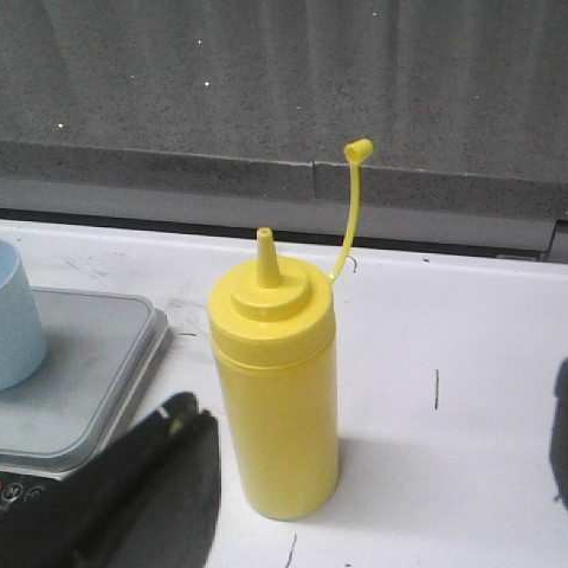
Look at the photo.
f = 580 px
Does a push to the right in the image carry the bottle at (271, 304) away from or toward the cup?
away from
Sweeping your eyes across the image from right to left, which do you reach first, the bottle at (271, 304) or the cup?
the bottle
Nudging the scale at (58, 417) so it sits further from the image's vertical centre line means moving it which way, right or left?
left
